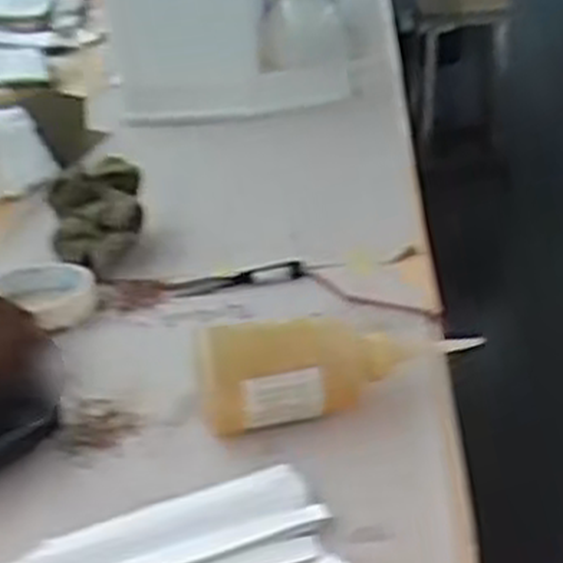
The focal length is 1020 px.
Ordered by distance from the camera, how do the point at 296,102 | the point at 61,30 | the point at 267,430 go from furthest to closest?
the point at 61,30 → the point at 296,102 → the point at 267,430

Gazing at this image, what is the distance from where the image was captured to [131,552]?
520mm

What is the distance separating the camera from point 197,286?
0.79 metres

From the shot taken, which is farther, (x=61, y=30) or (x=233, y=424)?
(x=61, y=30)

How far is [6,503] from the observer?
22.68 inches

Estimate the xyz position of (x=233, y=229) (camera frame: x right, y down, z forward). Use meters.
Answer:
(-0.060, -0.065, 1.293)

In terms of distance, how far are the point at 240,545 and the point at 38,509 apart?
124 millimetres

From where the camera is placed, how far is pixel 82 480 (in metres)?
0.59

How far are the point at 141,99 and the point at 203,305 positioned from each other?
17.50 inches

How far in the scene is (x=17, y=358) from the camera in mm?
676

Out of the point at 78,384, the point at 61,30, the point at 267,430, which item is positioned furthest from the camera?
the point at 61,30

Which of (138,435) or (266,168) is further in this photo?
(266,168)

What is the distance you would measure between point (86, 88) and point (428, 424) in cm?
85.1

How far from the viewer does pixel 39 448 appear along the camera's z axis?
24.34 inches

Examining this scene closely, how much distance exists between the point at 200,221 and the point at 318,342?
2.204 ft

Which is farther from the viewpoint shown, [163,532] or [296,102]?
[296,102]

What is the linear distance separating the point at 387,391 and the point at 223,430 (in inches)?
4.00

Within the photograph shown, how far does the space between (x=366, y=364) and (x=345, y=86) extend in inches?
25.53

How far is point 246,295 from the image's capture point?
783 millimetres

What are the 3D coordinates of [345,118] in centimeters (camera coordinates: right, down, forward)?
(7.8, -19.6, 125.1)

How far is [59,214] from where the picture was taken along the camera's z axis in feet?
2.80

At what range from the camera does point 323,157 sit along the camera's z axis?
50.55 inches

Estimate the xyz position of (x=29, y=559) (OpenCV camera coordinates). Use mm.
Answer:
(-130, 144, 526)
